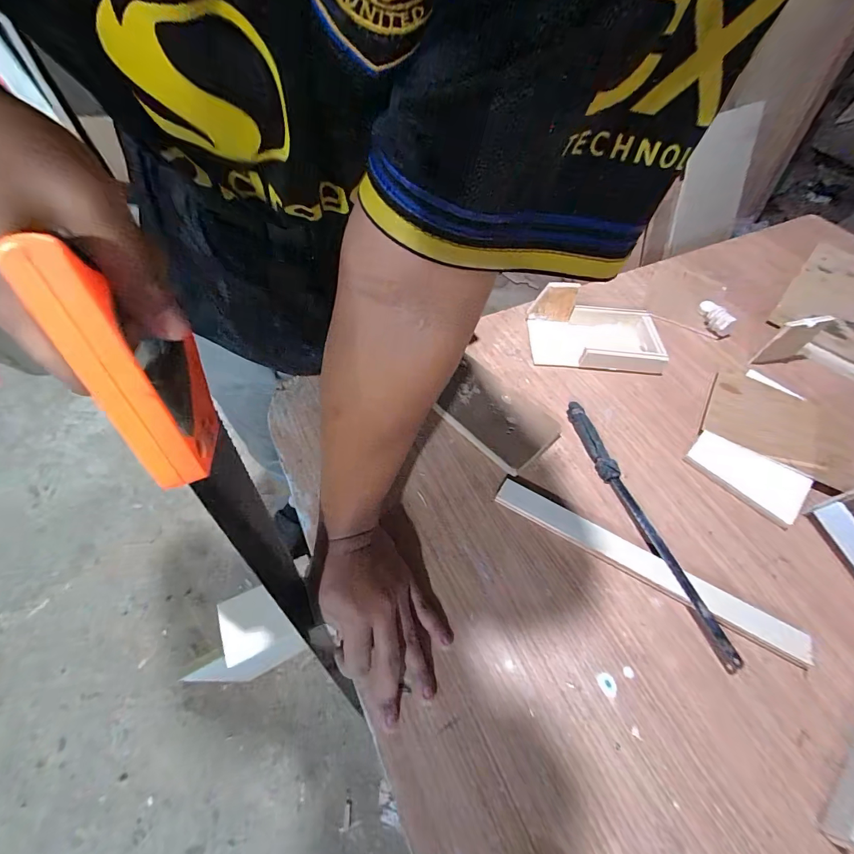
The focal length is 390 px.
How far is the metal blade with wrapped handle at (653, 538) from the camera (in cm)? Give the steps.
Edges: (567, 404), (737, 672)
Physical size ≈ 35.4 cm
Apparent size = √((737 − 567)² + (672 − 404)²) = 317 px
Distance from the camera = focal length × physical size ÷ apparent size = 390 × 35.4 ÷ 317 = 43.6 cm
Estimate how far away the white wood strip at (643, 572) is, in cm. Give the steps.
Edges: (500, 490), (813, 655)
Physical size ≈ 37.3 cm
Apparent size = √((813 − 500)² + (655 − 490)²) = 354 px
Distance from the camera = focal length × physical size ÷ apparent size = 390 × 37.3 ÷ 354 = 41.1 cm
